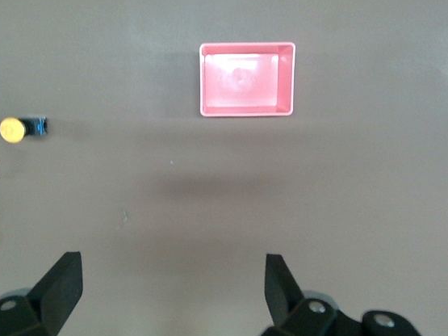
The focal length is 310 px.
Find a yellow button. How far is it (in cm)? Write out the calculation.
Position in the image: (13, 130)
Opposite edges: (12, 117), (12, 142)
Apparent span = 142 − 117 = 25 px
Physical span ≈ 3.9 cm
Distance from the camera = focal length × physical span / apparent span = 310 × 3.9 / 25 = 48.4 cm
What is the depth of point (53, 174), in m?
0.580
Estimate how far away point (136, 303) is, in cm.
63.1
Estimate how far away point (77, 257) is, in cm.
14.5
